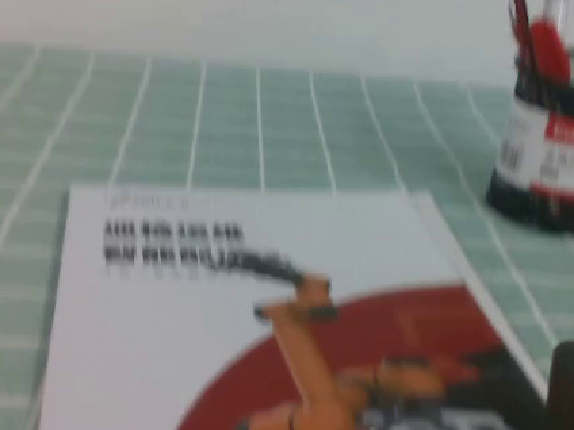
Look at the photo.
**Question:** What depth does the camera see the brochure located at (283, 340) at (mm)?
**Answer:** 409

**Question:** What depth would a depth sensor at the camera report for point (378, 203) (mm)?
**Answer:** 564

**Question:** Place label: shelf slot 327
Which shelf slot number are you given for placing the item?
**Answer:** Slot 327

**Question:** I want the one farther from the camera, point (114, 415) or the pen holder located at (569, 158).
**Answer:** pen holder located at (569, 158)

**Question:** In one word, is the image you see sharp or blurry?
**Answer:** Blurry

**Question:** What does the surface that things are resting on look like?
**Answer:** It is a pale green surface with a grid of white lines.

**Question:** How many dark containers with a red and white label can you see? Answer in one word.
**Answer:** One

